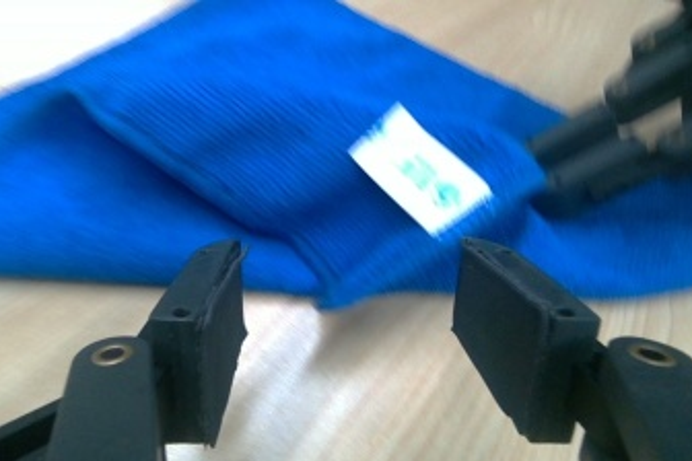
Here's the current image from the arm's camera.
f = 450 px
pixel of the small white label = column 421, row 167
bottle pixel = Not in this picture
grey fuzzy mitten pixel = Not in the image
